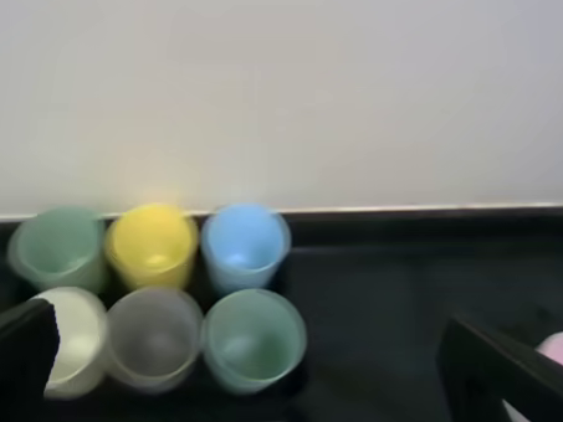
Input: A vertical partition drawn in the image halfway between the yellow cup at (x=152, y=237) and the blue cup at (x=245, y=243) splits the picture in two. Which part holds the blue cup at (x=245, y=243): right or left?
Output: Right.
Input: With col = 1 - int(2 * x / width), which index would the yellow cup at (x=152, y=237) get, column 1 or column 0?
Output: Column 1.
